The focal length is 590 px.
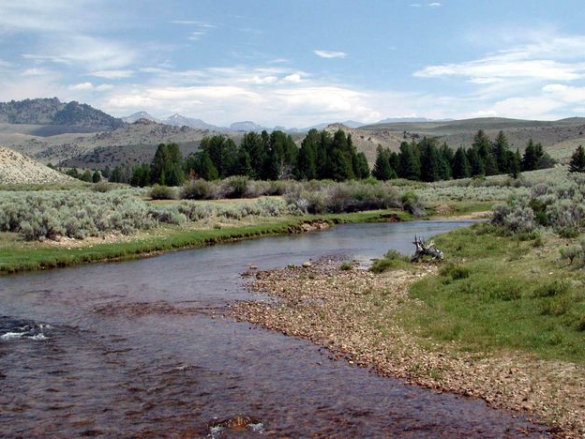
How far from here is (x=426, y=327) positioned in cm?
1663

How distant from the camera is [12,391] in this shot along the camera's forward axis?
12.9 meters

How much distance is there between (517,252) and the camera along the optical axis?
25.8 m

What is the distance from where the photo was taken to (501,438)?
10229mm

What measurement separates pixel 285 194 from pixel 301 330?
160ft

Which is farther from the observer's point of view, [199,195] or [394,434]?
[199,195]

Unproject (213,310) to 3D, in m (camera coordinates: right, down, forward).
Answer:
(-2.78, 3.17, 20.59)

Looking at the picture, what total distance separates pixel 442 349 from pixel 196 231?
30.4m

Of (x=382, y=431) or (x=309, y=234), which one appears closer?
(x=382, y=431)

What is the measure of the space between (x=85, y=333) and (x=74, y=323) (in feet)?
4.62

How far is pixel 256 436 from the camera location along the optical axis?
1062cm

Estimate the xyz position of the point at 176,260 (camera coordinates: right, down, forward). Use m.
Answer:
(-6.46, 2.28, 32.74)

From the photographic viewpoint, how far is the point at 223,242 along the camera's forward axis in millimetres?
41777

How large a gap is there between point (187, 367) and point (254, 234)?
104ft

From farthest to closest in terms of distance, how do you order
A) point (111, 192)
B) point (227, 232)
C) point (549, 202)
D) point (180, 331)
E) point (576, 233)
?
1. point (111, 192)
2. point (227, 232)
3. point (549, 202)
4. point (576, 233)
5. point (180, 331)

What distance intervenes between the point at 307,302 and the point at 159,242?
18.3 metres

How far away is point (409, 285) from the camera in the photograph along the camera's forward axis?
2222 cm

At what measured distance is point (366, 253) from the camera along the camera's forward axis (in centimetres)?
3438

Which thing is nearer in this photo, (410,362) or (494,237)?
(410,362)

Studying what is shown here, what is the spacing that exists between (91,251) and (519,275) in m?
22.7

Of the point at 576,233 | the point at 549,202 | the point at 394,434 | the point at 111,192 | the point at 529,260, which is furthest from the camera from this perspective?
the point at 111,192

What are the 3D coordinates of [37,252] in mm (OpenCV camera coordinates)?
(-13451, 1760, 31020)

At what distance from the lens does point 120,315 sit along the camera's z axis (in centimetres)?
1993
